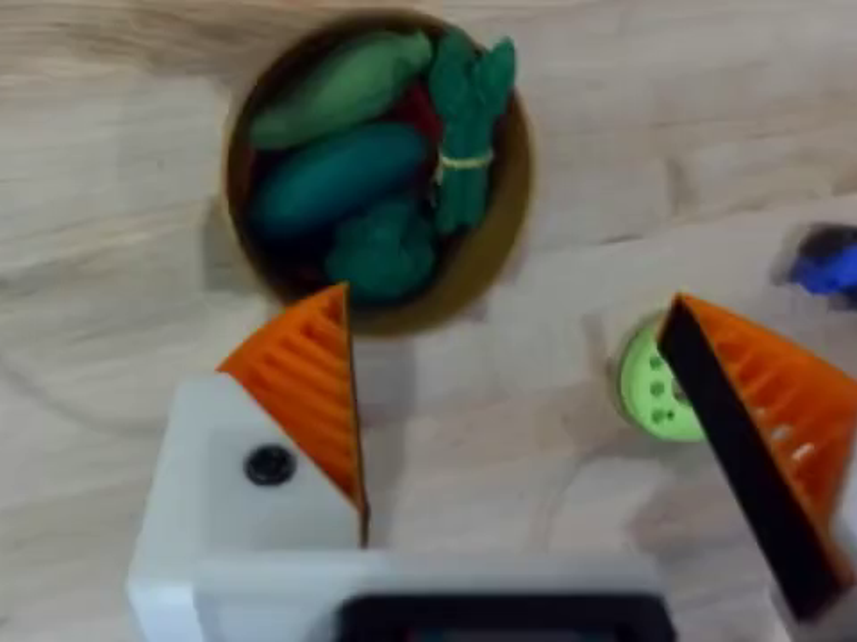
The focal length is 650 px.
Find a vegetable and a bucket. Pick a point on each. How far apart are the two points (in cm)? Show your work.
Vegetable: at (341, 175), depth ~ 29.8 cm
Bucket: at (377, 170), depth ~ 30.1 cm
Gap across the image ~ 1.7 cm
Depth gap = 30.1 - 29.8 = 0.3 cm
Straight-line distance = sqrt(gap across the image**2 + depth gap**2) = sqrt(1.7**2 + 0.3**2) = 1.7 cm
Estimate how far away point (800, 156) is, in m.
0.427
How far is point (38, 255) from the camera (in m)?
0.360
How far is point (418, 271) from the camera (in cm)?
32.5
